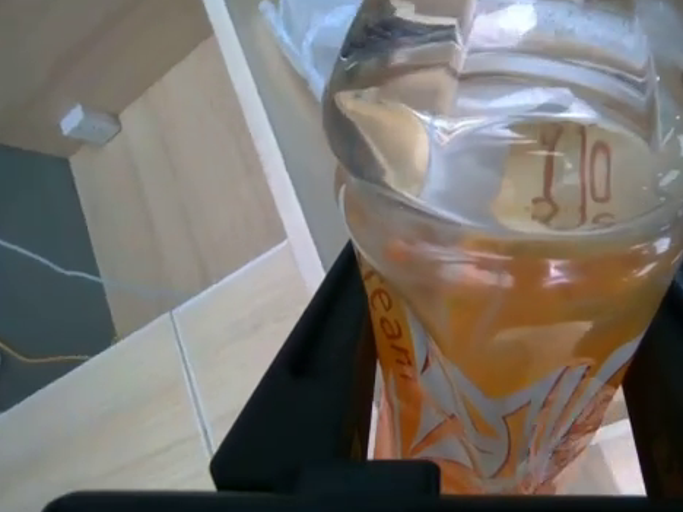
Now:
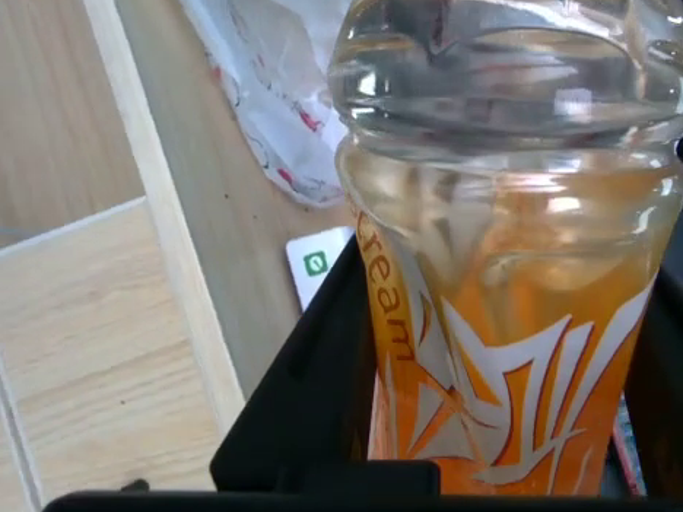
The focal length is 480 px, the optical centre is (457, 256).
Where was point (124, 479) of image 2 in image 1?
hidden
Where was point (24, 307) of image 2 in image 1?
[210, 341]
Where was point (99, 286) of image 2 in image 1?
[260, 319]
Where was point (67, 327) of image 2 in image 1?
[239, 356]
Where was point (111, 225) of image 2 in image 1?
[266, 267]
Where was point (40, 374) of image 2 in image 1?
[223, 397]
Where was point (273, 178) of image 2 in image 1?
hidden
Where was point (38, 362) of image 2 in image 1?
[221, 387]
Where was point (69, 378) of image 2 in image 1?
[242, 400]
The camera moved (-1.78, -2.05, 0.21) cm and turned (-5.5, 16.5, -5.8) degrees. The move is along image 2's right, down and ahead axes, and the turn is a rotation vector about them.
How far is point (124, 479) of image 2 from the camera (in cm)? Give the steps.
Match in image 1: hidden, so can't triangulate
Estimated depth ≈ 26.5 cm
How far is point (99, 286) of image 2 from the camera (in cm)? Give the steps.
Match in image 1: (260, 319)
Lens distortion: small
With the camera's turn undone = (260, 319) rotated by (5.5, -16.5, 5.8) degrees = (69, 248)
Parallax in y = 248 - 286 = -38 px
Pixels from centre = 248 - 256 = -8 px
Depth = (focal length × move down - pixels from centre × move ahead) / parallax = (480 × (-2.05) - (-8) × 0.21) / (-38) = (-984 - (-1.68)) / (-38) = -982.32 / (-38) = 25.9 cm
